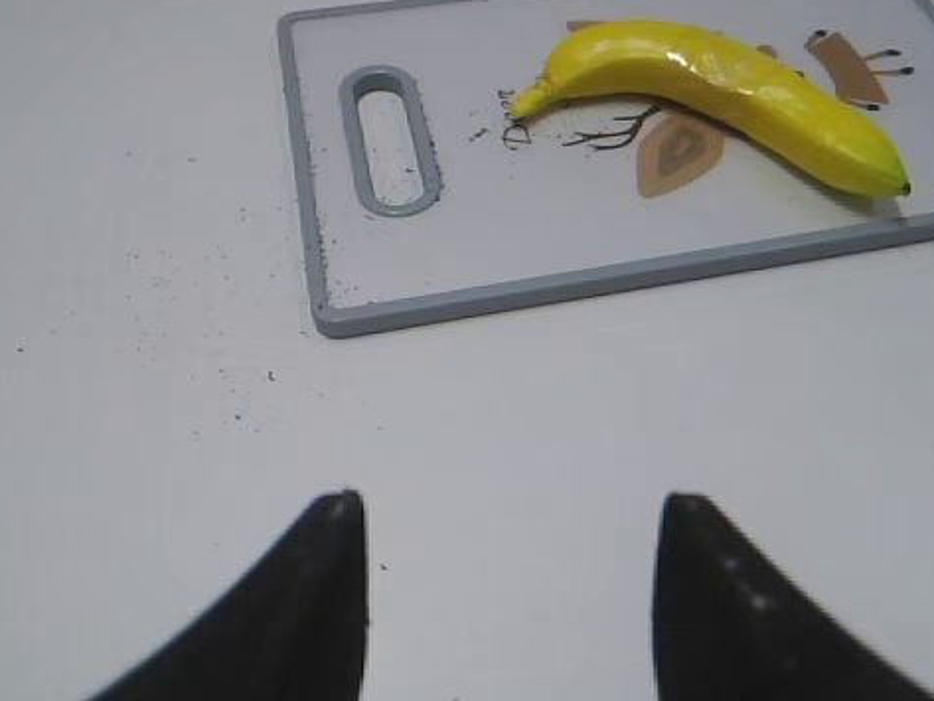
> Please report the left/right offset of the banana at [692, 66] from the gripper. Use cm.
right 9.1 cm
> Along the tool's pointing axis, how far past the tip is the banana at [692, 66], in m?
0.374 m
